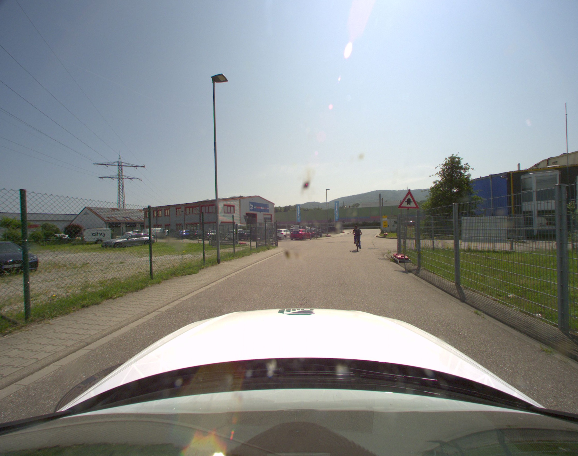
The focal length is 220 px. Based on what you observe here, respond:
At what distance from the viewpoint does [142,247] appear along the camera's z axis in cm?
2132

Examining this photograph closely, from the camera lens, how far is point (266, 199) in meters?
53.5

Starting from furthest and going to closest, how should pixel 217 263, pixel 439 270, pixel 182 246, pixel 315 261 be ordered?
pixel 182 246 → pixel 315 261 → pixel 217 263 → pixel 439 270

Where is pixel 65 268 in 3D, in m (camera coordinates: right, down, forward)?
(-11.61, 2.11, 11.04)

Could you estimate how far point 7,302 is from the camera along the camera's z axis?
570cm

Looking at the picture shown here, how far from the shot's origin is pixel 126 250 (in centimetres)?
1923

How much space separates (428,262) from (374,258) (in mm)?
2839

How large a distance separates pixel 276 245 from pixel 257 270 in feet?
32.6

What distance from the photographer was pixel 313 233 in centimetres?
2901

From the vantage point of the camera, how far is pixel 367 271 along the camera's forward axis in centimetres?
744

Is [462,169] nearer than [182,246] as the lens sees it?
No

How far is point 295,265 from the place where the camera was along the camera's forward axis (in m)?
8.61

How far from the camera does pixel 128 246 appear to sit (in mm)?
22592

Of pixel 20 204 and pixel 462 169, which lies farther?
pixel 462 169

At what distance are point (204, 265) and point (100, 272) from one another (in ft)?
18.6

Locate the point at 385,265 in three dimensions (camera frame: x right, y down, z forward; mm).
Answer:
(3664, 1510, 8560)

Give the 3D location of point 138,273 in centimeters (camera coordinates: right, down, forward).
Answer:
(-664, 200, 930)

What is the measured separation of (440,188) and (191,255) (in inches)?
1099

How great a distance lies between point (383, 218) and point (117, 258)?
28.9 meters

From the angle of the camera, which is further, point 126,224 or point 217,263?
point 126,224

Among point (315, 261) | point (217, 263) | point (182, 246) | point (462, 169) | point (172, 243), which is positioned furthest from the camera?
point (462, 169)

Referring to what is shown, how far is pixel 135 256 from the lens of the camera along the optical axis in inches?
627

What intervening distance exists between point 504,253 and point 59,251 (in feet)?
117
